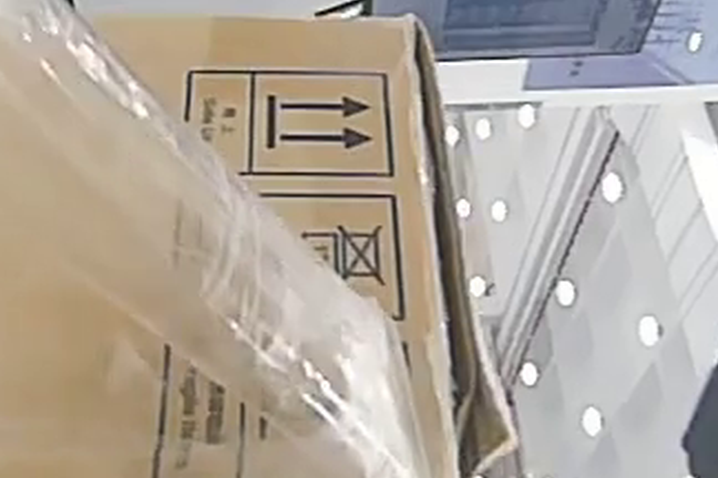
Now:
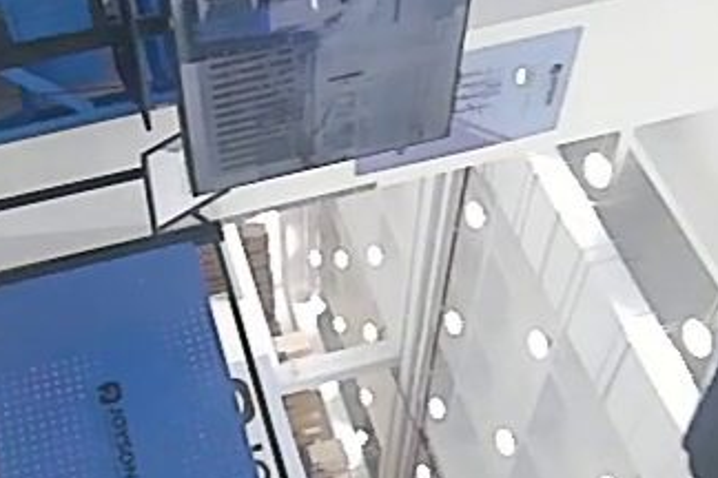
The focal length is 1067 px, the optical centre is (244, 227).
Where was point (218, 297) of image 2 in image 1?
hidden
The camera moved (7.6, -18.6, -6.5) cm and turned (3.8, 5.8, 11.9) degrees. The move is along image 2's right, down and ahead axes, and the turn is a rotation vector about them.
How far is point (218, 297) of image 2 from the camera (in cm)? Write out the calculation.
Match in image 1: hidden, so can't triangulate
Depth by eye ≈ 391.9 cm
